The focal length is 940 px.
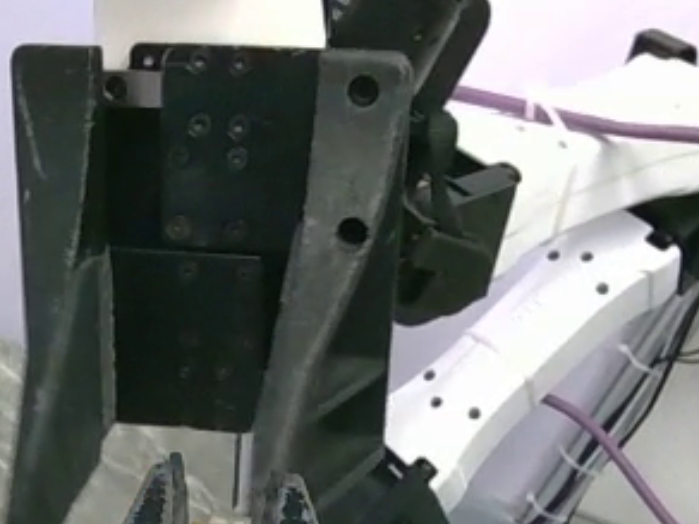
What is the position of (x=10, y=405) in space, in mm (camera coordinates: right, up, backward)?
(-249, -105, -666)

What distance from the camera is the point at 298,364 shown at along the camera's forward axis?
193mm

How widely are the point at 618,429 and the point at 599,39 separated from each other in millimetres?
328

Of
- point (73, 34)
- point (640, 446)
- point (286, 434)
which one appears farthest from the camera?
point (640, 446)

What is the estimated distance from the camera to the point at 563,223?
0.443 m

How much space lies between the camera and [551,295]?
0.533m

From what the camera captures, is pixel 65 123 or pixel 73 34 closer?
pixel 65 123

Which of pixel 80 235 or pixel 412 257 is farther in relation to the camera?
pixel 412 257

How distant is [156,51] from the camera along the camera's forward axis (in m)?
0.234

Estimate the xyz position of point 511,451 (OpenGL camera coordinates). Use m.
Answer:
(0.149, -0.175, -0.865)

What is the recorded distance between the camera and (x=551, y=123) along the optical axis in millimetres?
436

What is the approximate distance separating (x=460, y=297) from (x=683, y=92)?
189 mm

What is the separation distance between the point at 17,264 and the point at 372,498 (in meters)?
0.410

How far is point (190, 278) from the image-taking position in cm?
23.8

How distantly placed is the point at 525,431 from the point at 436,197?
54.9cm

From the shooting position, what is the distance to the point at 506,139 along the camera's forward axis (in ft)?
1.369

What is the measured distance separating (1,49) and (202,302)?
21.31 inches

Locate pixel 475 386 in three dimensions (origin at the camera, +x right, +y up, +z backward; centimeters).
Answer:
(6.9, -6.9, -51.7)

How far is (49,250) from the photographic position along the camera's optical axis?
20.9 cm

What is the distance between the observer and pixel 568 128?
1.435 feet

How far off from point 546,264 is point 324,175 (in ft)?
1.143

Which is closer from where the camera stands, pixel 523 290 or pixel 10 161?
pixel 523 290

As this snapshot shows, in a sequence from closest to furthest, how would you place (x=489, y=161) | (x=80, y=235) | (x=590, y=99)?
(x=80, y=235) < (x=489, y=161) < (x=590, y=99)
